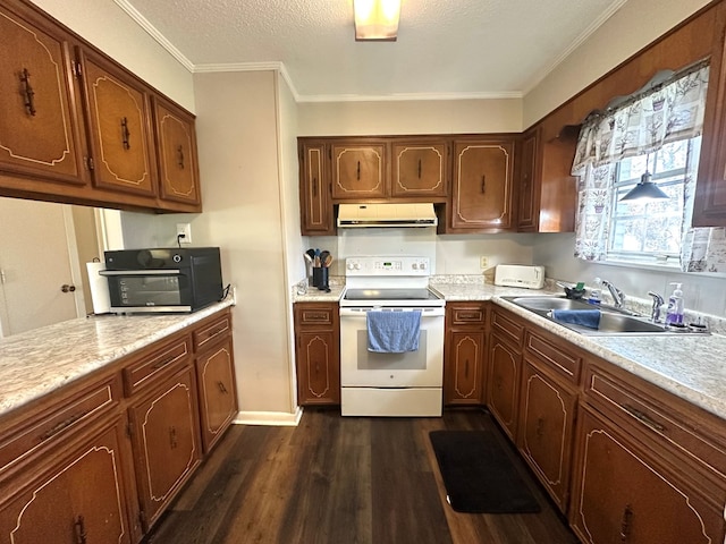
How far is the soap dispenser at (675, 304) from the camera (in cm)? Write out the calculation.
Edges: (676, 282), (674, 326)
True size ~ 20.2 cm
Size in pixels = sqrt((676 - 674)**2 + (326 - 282)**2) = 44 px
Focal length ~ 300 px
Distance = focal length * true size / size in pixels = 300 * 20.2 / 44 = 137.7 cm
